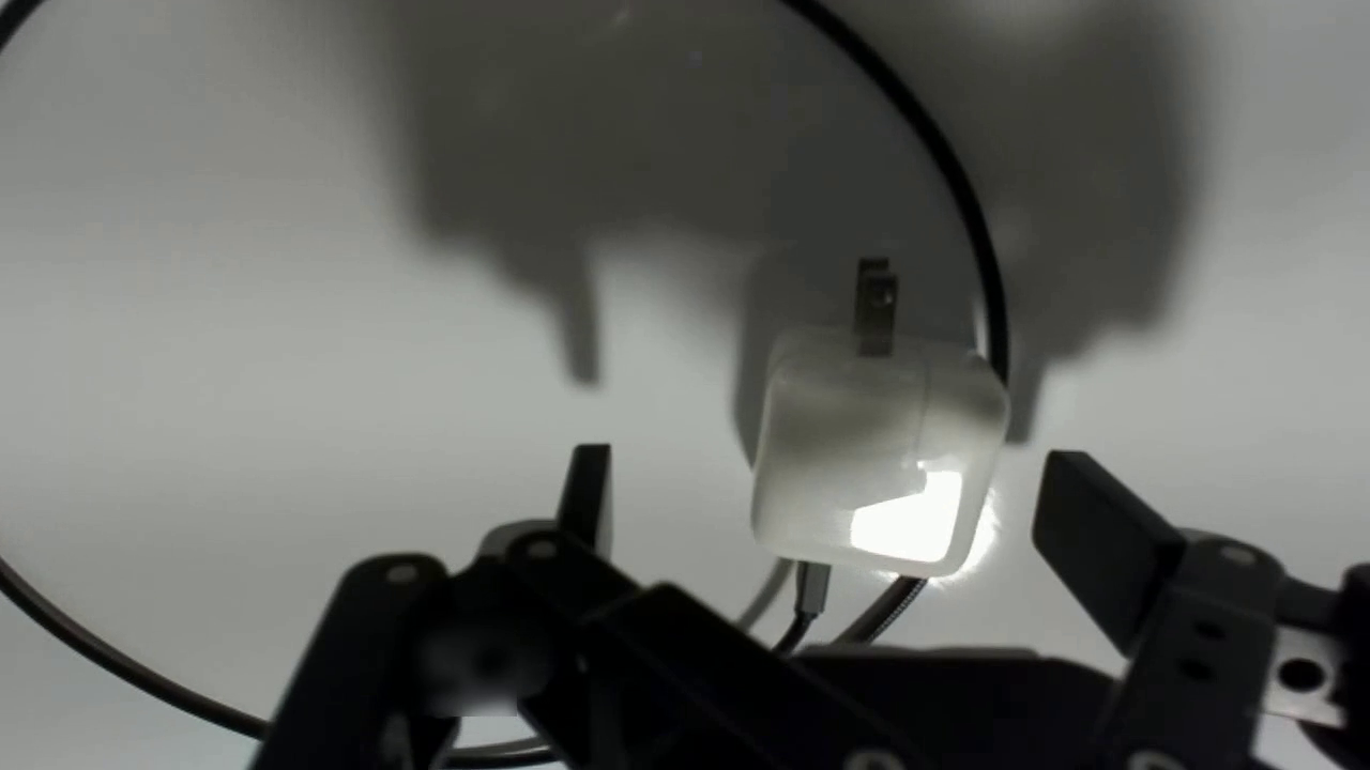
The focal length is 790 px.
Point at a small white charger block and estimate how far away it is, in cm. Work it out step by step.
Location: (882, 426)
Opposite edges: (760, 434), (993, 468)
Apparent size = sqrt((993 - 760)**2 + (468 - 434)**2) = 235 px
Physical size ~ 4.5 cm
Distance = focal length * physical size / apparent size = 790 * 4.5 / 235 = 15.1 cm
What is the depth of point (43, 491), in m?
0.220
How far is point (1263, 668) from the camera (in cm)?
8.6
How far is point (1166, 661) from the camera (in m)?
0.086
